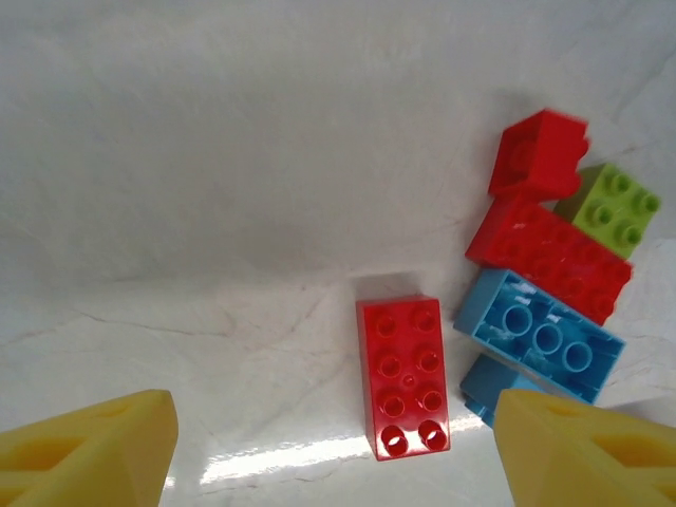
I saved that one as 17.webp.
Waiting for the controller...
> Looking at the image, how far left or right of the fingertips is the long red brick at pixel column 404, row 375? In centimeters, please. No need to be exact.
right by 3
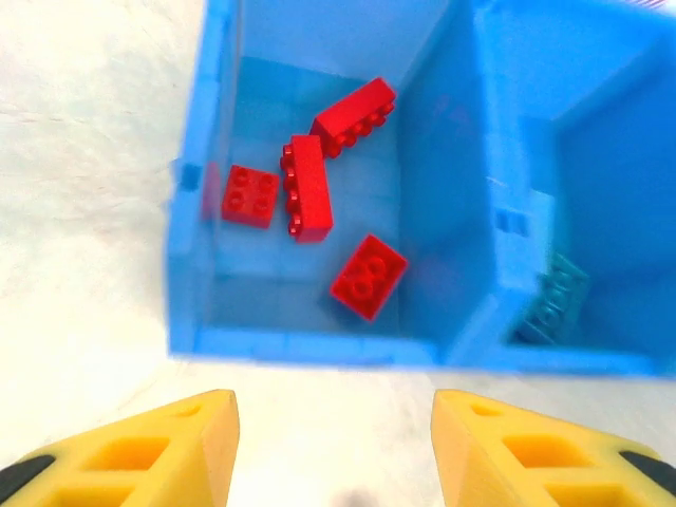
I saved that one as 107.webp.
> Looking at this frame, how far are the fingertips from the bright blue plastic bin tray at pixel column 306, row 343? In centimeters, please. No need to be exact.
12
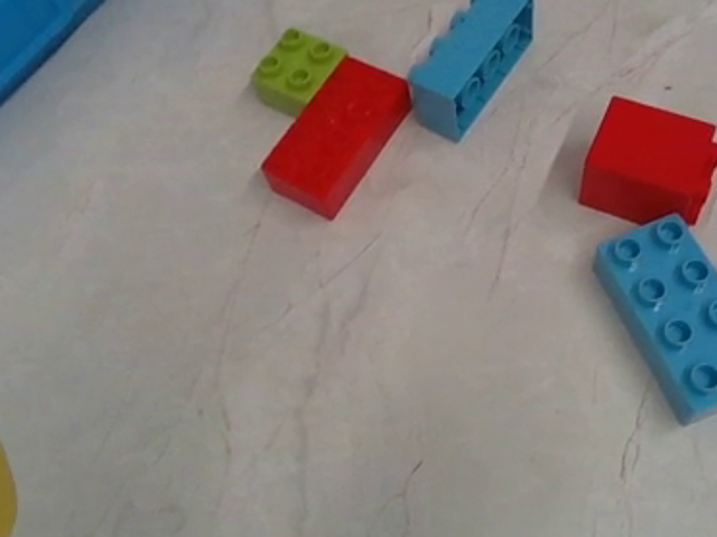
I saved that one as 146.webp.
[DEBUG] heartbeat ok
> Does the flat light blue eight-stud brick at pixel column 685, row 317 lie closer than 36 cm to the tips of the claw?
Yes.
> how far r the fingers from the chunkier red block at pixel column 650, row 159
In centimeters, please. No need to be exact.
20
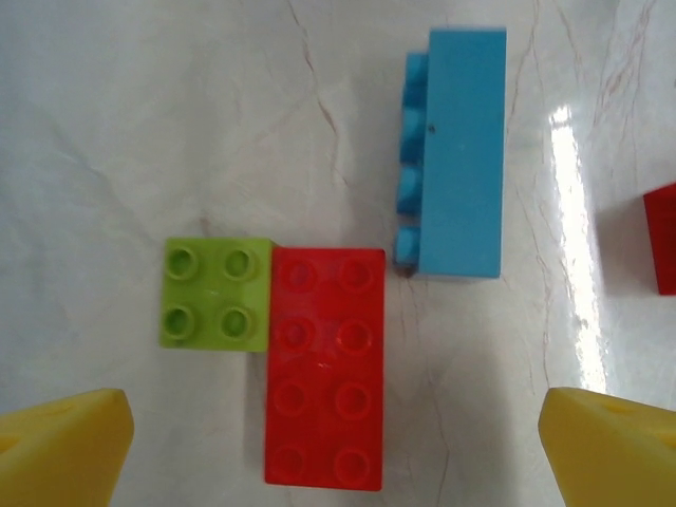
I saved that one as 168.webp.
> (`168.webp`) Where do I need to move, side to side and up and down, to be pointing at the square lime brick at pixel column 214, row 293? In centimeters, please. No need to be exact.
left by 3 and up by 1
